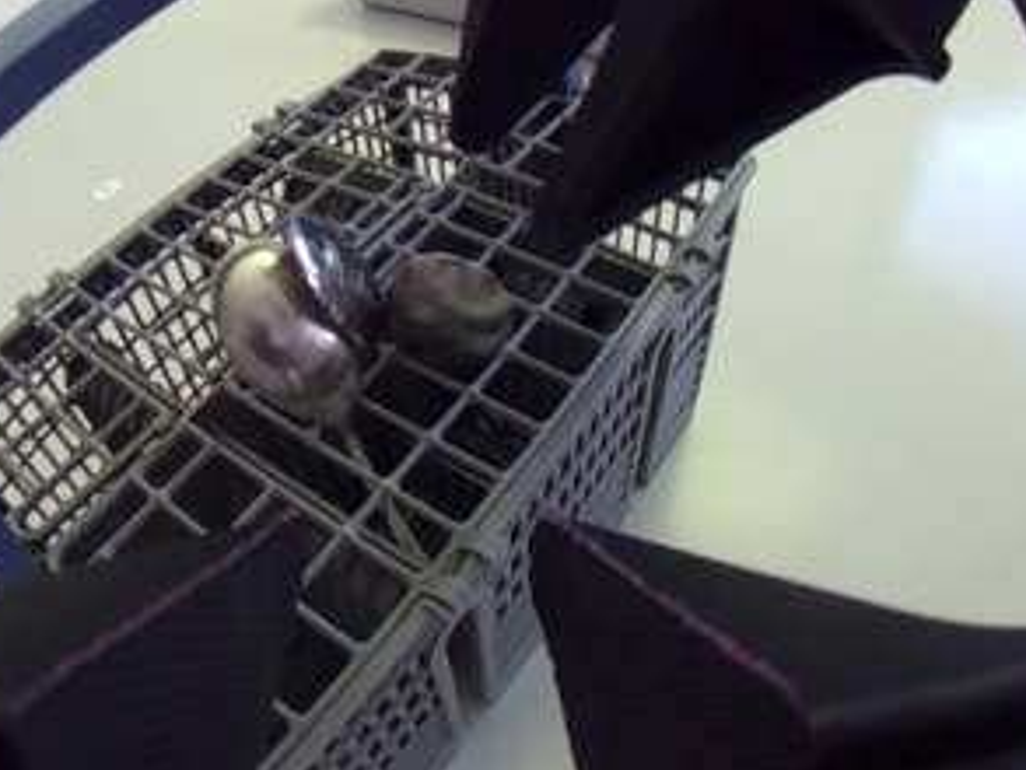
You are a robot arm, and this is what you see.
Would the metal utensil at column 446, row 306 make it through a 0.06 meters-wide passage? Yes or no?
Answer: Yes
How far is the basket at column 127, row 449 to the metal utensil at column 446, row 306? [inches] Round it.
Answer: 3 inches
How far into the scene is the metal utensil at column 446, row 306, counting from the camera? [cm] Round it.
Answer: 17 centimeters
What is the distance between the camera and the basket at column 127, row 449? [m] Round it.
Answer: 0.17 meters
